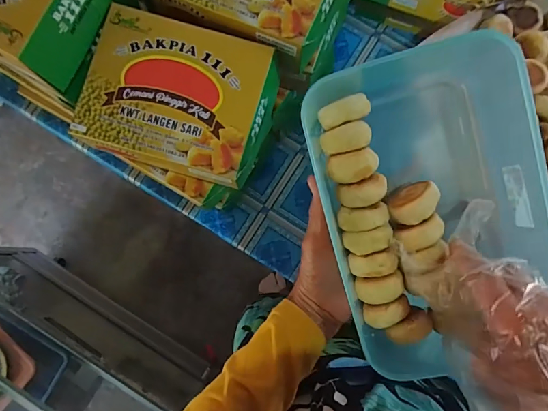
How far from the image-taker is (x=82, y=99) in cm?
33.7

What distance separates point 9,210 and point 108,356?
59.9 centimetres

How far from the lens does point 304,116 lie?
0.283m

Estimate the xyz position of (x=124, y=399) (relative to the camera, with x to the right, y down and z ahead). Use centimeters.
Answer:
(-36.6, 47.5, 90.5)

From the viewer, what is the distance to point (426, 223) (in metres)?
0.309

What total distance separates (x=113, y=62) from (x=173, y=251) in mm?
998

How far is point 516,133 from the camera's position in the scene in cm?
28.1

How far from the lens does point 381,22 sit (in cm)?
56.3

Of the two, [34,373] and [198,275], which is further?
[198,275]

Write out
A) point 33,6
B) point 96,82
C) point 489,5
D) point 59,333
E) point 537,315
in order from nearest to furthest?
point 537,315 < point 33,6 < point 96,82 < point 489,5 < point 59,333

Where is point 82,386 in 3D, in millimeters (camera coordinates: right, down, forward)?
(-503, 476, 973)

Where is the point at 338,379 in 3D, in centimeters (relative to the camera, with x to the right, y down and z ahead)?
(6.3, 17.1, 36.8)

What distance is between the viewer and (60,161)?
1235mm

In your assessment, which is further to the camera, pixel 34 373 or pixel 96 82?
pixel 34 373

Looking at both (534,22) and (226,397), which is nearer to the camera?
(226,397)

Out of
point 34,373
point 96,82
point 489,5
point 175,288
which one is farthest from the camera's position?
point 175,288

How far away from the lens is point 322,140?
1.051 feet

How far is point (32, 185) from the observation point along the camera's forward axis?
1.208 metres

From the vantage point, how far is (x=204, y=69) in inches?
13.48

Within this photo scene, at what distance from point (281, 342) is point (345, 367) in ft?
0.301

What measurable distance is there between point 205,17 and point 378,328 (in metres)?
0.316

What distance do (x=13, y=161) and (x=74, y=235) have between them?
31.8 centimetres
